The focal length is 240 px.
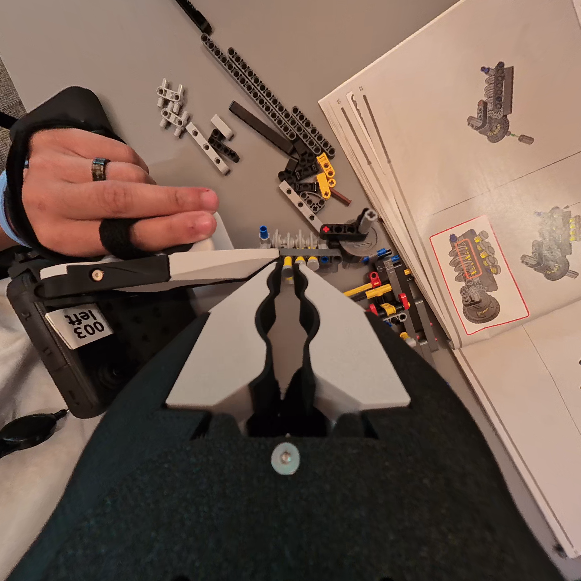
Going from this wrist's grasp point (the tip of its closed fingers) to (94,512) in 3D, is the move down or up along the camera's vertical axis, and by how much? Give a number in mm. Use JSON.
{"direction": "down", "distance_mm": 54}

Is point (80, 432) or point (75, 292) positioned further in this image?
point (80, 432)

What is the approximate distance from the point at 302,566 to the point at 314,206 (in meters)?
0.228

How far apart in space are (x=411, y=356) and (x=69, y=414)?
30.8cm

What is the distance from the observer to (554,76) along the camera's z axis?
0.644 ft

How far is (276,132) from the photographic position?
228 millimetres

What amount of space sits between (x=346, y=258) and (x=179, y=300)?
6.84 inches

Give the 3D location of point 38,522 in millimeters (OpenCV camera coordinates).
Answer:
(-185, 171, 179)

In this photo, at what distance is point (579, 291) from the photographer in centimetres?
20.4

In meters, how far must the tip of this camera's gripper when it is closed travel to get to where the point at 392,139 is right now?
0.163

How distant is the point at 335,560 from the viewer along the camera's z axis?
0.124 ft

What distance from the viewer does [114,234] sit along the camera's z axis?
0.454 feet

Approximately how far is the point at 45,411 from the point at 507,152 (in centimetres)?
46.7

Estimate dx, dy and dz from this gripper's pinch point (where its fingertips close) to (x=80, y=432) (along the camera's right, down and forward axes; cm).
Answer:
(-19.7, 14.9, 7.7)

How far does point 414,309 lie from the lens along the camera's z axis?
234 mm

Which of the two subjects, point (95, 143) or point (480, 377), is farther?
point (480, 377)

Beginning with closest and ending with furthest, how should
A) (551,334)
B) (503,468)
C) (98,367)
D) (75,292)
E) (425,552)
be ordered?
(425,552), (75,292), (98,367), (551,334), (503,468)

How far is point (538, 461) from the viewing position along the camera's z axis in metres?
0.246

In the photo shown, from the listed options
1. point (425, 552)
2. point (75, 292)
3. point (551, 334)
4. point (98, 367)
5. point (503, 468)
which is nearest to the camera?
point (425, 552)

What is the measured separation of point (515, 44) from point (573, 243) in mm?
168

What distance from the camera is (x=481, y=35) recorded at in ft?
0.652

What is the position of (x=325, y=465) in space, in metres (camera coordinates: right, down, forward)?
(0.007, 0.035, 0.049)

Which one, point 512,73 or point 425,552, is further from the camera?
point 512,73

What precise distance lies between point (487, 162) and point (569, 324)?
165mm

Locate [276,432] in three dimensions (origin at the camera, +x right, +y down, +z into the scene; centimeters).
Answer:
(-1.6, 15.9, 27.2)

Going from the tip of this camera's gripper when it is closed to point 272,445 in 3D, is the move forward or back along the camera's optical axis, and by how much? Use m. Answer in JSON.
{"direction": "back", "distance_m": 0.101}

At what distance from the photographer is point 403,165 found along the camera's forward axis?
21.8 cm
